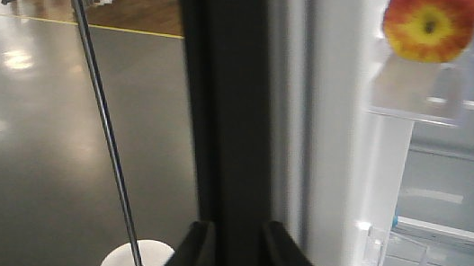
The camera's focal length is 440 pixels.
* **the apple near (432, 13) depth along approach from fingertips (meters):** 0.21
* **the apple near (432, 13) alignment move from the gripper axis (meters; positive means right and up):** (0.14, 0.05)
